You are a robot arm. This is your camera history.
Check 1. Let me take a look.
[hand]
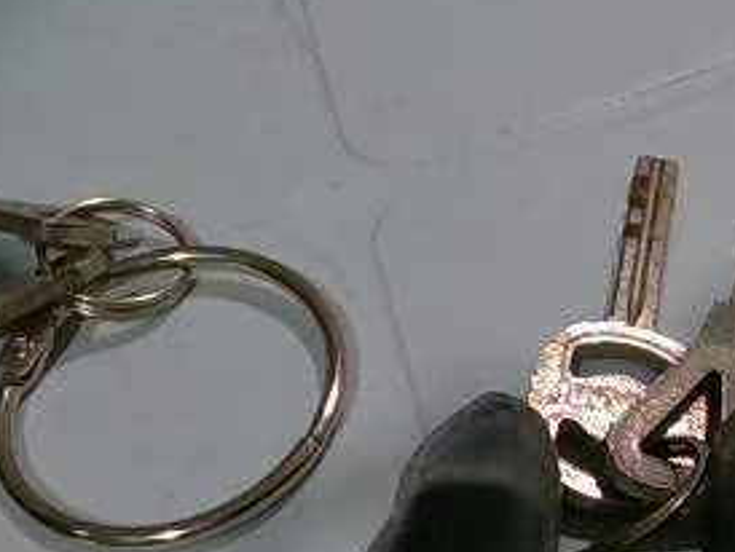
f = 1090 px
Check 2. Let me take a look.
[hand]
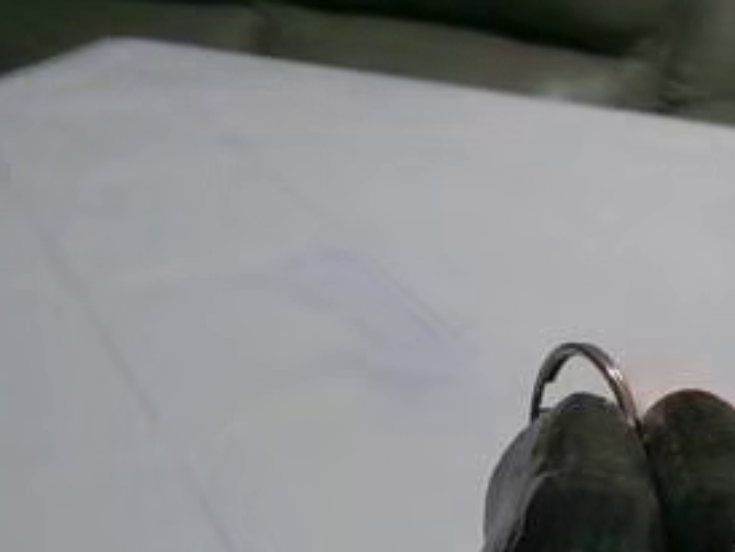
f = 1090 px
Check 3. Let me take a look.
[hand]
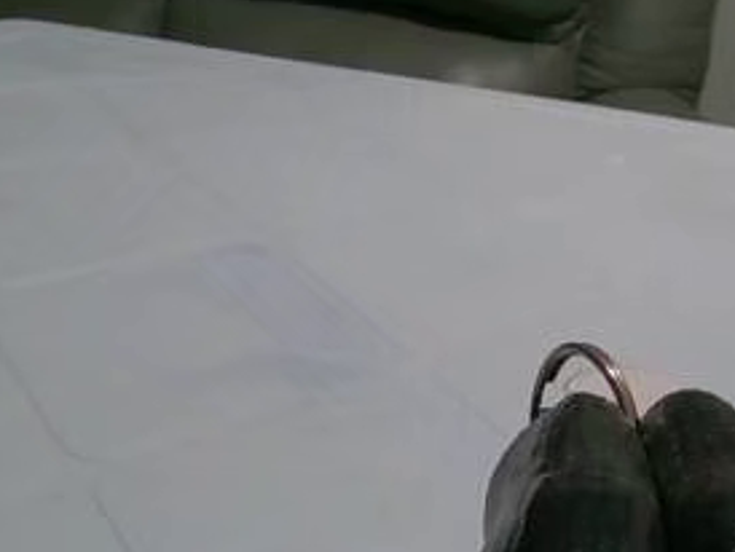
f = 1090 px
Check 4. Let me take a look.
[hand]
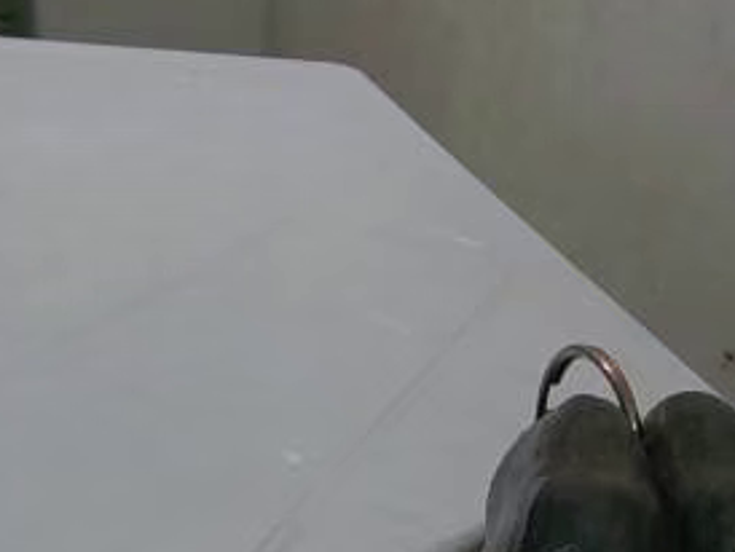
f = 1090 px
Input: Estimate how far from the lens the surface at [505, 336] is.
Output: 427 millimeters.
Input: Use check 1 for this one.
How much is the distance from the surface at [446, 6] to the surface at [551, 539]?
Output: 108 millimeters.
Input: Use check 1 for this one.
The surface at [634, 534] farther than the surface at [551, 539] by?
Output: 31 millimeters.
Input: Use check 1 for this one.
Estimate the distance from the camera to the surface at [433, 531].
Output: 72 millimeters.
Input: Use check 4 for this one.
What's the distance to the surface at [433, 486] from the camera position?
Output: 314 millimeters.
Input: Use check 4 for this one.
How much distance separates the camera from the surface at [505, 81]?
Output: 944 millimeters.
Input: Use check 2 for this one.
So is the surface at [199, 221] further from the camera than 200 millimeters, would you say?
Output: Yes.
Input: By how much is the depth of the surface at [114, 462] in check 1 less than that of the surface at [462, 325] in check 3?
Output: 239 millimeters.
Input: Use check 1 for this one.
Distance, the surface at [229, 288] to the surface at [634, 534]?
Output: 58 millimeters.
